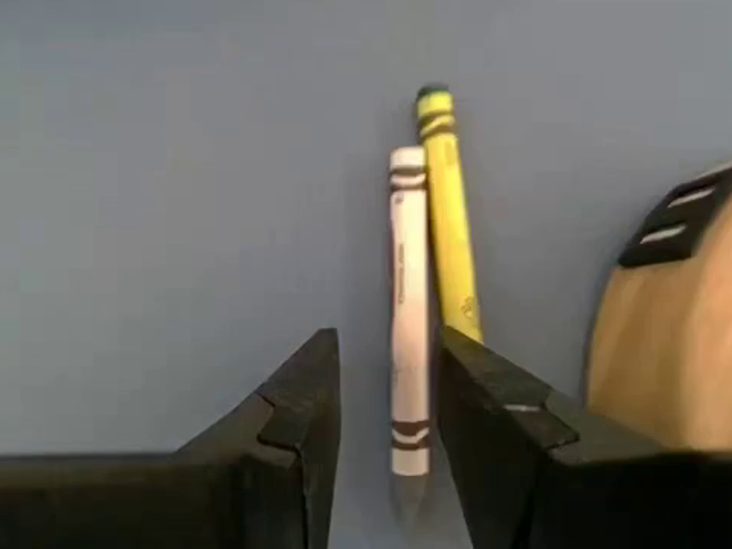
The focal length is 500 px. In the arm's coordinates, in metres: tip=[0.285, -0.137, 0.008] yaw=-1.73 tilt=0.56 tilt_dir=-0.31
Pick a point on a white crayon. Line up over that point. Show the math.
White crayon: at (409, 290)
Spot straight below the gripper: (376, 359)
Error right in the image ≈ 0.007 m
Error up in the image ≈ 0.016 m
Image right, in the arm's axes = (cos(yaw), sin(yaw)) = (cos(-1.73), sin(-1.73)) = (-0.159, -0.987)
Image up, in the arm's axes = (-sin(yaw), cos(yaw)) = (0.987, -0.159)
Move = error right * image right + error up * image up = 0.007 * (-0.159, -0.987) + 0.016 * (0.987, -0.159) = (0.015, -0.009) m
New position = tip + move = (0.285, -0.137) + (0.015, -0.009) = (0.300, -0.146) m
Distance to move = sqrt(0.015^2 + (-0.009)^2) = 0.017 m
Lined up before the move (within 0.02 m)? 0.017 < 0.02, so yes
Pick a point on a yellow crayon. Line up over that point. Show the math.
Yellow crayon: at (452, 215)
Spot straight below the gripper: (376, 359)
Error right in the image ≈ 0.018 m
Error up in the image ≈ 0.034 m
Image right, in the arm's axes = (cos(yaw), sin(yaw)) = (cos(-1.73), sin(-1.73)) = (-0.159, -0.987)
Image up, in the arm's axes = (-sin(yaw), cos(yaw)) = (0.987, -0.159)
Move = error right * image right + error up * image up = 0.018 * (-0.159, -0.987) + 0.034 * (0.987, -0.159) = (0.031, -0.023) m
New position = tip + move = (0.285, -0.137) + (0.031, -0.023) = (0.316, -0.160) m
Distance to move = sqrt(0.031^2 + (-0.023)^2) = 0.039 m
Lined up before the move (within 0.02 m)? 0.039 >= 0.02, so no
